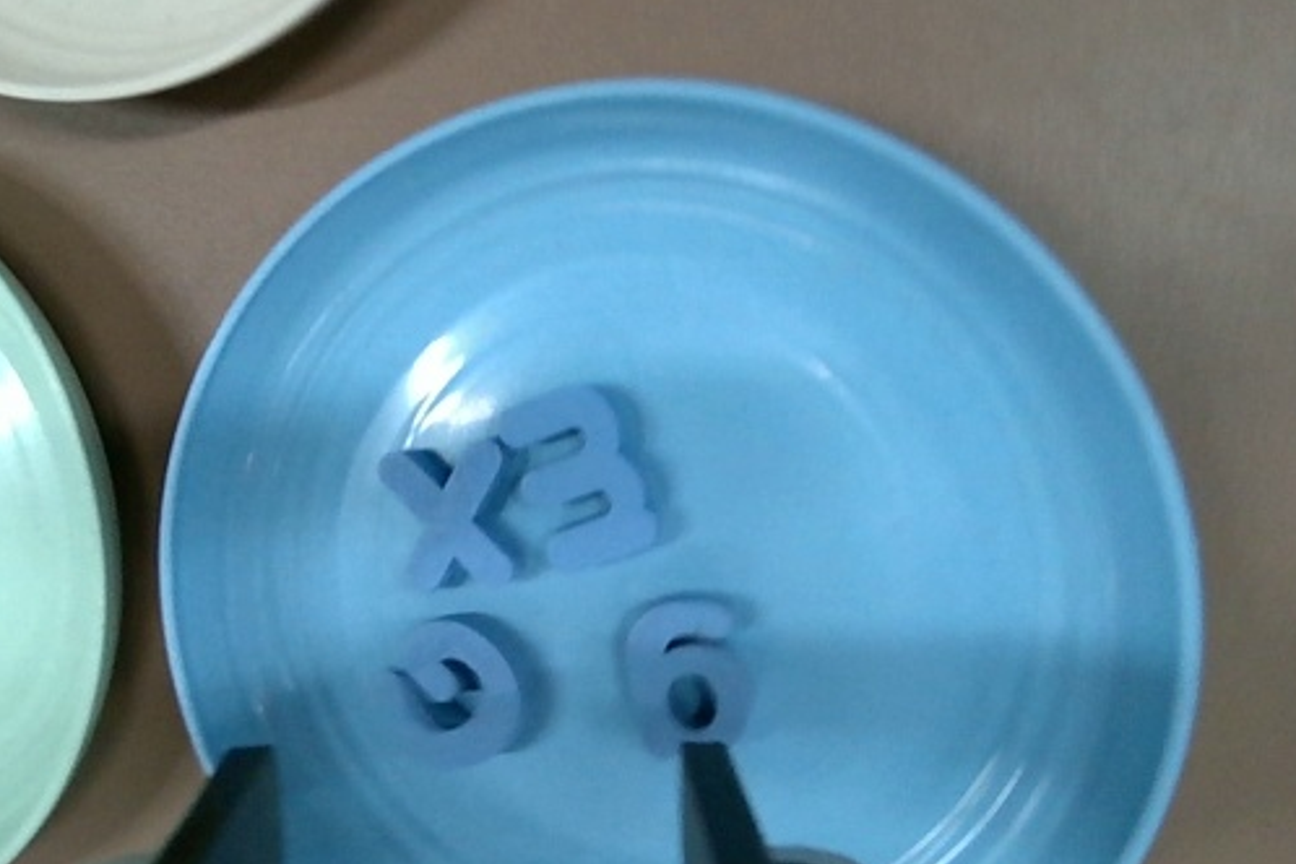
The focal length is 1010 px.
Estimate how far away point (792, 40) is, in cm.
19.6
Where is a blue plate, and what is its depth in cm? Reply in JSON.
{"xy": [893, 451], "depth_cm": 19.4}
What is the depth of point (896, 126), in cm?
19.3
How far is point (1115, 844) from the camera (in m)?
0.174
